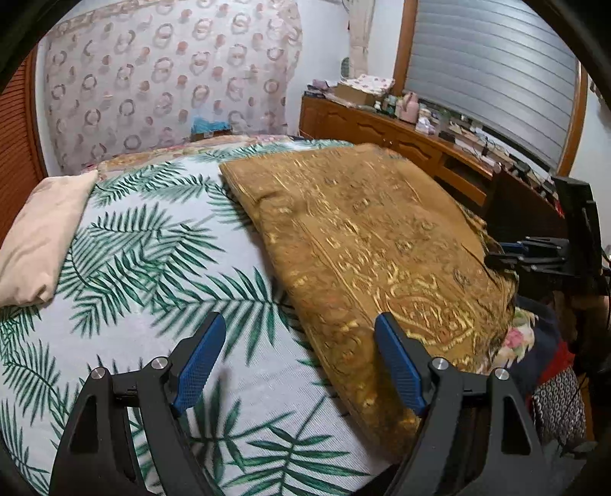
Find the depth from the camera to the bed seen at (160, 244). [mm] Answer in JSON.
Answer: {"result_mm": 203}
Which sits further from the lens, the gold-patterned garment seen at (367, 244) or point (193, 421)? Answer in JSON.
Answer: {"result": "gold-patterned garment seen at (367, 244)"}
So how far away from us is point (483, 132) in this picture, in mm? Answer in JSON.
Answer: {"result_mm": 1065}
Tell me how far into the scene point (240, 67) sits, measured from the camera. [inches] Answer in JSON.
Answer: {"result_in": 56.3}
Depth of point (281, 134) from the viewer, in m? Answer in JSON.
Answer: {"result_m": 2.003}
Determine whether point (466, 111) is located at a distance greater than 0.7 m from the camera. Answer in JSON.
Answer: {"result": true}
